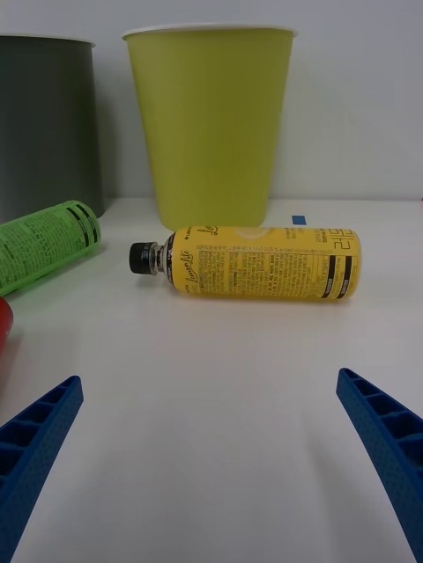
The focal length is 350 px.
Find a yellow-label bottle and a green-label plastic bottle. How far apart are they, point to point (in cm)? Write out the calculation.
Yellow-label bottle: pixel (265, 262), depth: about 29.5 cm
Green-label plastic bottle: pixel (42, 244), depth: about 34.3 cm
Difference in the image plane: about 21.5 cm
Depth difference = 34.3 - 29.5 = 4.8 cm
Straight-line distance = sqrt(difference in the image plane^2 + depth difference^2) = sqrt(21.5^2 + 4.8^2) = 22.0 cm
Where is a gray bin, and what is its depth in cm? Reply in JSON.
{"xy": [48, 124], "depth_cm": 42.3}
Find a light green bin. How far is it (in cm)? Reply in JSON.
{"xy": [212, 124], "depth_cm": 38.3}
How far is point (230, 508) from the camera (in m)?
0.169
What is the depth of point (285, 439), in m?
0.201
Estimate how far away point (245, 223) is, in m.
0.468
